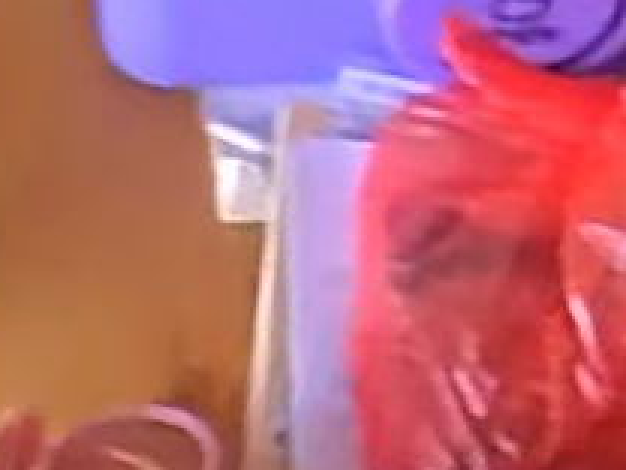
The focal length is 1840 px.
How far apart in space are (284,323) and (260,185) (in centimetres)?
5.2

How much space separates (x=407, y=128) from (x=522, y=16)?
47mm

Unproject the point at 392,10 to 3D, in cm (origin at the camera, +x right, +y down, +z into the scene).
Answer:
(2.3, -6.5, 54.5)

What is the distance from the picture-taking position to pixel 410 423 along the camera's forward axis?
492 mm

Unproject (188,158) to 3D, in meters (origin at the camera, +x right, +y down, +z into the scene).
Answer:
(-0.041, -0.025, 0.598)

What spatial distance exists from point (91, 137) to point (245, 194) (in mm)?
60

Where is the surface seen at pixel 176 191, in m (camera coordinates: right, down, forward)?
(-0.044, -0.014, 0.592)

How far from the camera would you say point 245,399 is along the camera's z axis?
1.799 ft

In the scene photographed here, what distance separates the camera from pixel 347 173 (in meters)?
0.56

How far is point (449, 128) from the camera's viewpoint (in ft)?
1.76

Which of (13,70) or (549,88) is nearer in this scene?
(549,88)

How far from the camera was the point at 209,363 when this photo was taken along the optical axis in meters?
0.56

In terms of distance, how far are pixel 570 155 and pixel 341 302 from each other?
3.00 inches

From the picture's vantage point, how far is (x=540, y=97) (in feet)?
1.72

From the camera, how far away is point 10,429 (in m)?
0.46

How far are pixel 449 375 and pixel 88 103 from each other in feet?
0.58

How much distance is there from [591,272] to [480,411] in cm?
4.7

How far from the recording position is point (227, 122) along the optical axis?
0.59 meters

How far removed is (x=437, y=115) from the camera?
0.54 m
